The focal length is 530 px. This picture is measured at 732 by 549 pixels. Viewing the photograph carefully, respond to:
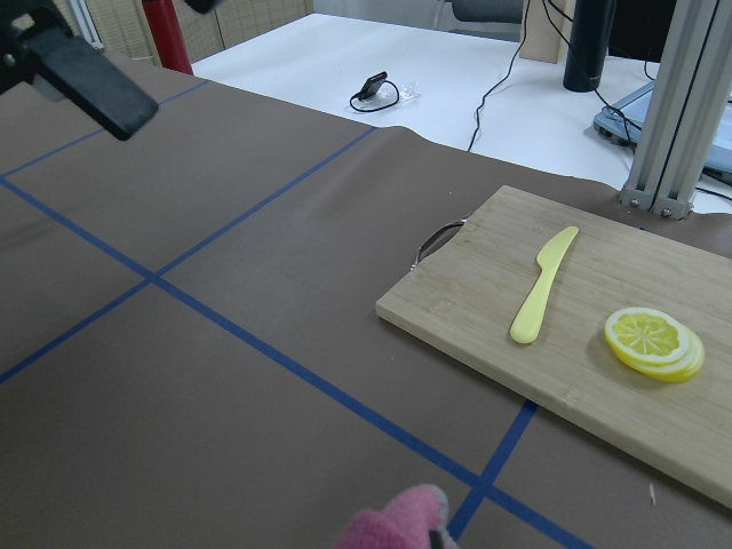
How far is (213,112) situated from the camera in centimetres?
88.3

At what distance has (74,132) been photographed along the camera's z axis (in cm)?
87.6

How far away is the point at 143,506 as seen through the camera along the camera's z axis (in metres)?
0.38

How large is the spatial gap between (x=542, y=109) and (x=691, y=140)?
1.804 ft

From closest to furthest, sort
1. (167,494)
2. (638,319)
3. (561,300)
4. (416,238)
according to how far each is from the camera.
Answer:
(167,494) < (638,319) < (561,300) < (416,238)

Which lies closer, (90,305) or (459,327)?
(459,327)

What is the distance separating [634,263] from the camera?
1.630 feet

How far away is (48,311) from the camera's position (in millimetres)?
542

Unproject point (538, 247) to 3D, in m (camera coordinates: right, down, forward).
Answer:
(0.170, -0.025, 0.527)

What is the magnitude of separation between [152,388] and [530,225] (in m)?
0.40

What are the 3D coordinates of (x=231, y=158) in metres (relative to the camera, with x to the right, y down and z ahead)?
(-0.195, -0.164, 0.759)

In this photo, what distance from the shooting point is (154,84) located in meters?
1.01

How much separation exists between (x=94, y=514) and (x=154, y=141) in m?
0.60

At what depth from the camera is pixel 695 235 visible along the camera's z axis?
0.54m

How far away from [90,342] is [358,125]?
486 millimetres

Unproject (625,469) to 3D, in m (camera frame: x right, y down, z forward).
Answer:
(0.179, 0.137, 0.366)

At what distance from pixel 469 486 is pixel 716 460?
0.16 meters

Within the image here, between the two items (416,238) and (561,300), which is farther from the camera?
(416,238)

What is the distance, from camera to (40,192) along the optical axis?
73.3 centimetres

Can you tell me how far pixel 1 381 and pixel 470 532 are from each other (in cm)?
42.3

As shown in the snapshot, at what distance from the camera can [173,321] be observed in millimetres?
515

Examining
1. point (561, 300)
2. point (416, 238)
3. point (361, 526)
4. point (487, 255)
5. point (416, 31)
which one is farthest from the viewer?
point (416, 31)

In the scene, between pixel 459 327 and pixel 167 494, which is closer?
pixel 167 494
